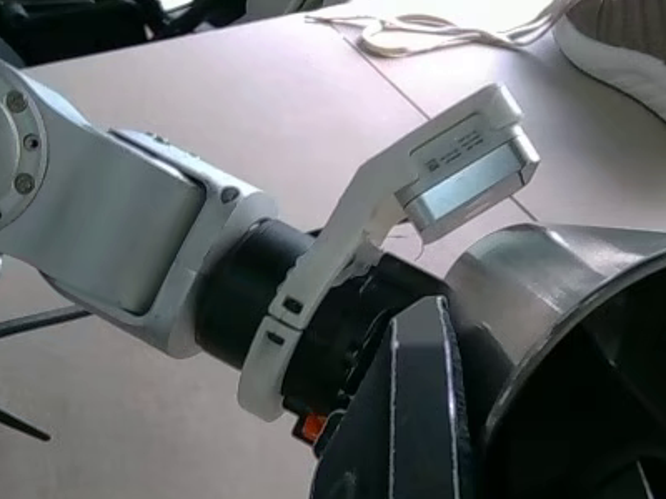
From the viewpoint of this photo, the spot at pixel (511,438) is 2.5 in away.
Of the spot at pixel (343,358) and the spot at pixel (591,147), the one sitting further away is the spot at pixel (591,147).
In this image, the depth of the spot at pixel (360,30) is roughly 24.5 in.
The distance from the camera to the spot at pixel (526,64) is 21.7 in.
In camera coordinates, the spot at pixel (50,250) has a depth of 7.8 in.
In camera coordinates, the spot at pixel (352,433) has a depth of 2.6 in.
